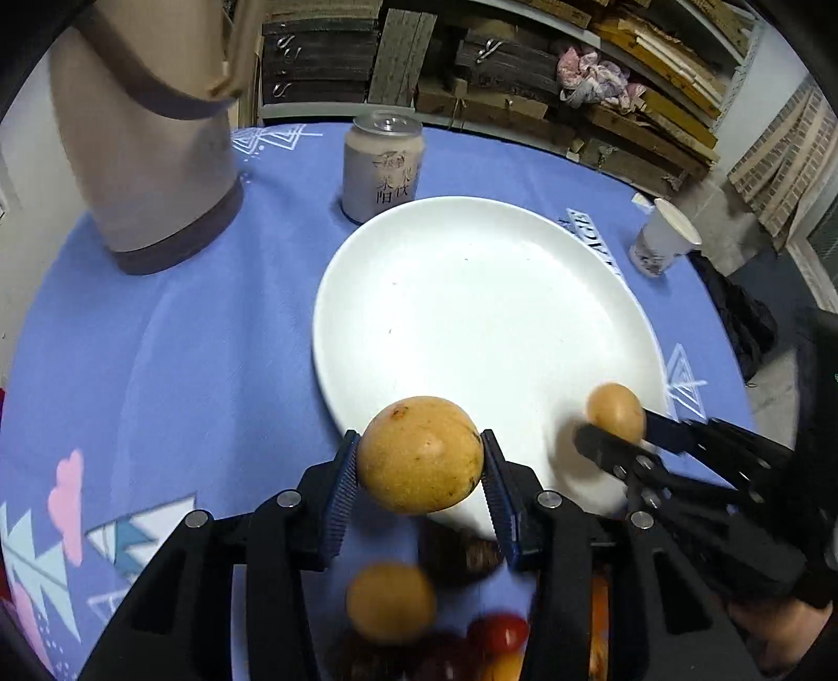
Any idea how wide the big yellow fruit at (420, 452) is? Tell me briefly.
Approximately 4.2 cm.
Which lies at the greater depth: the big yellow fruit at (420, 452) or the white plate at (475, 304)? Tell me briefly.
The white plate.
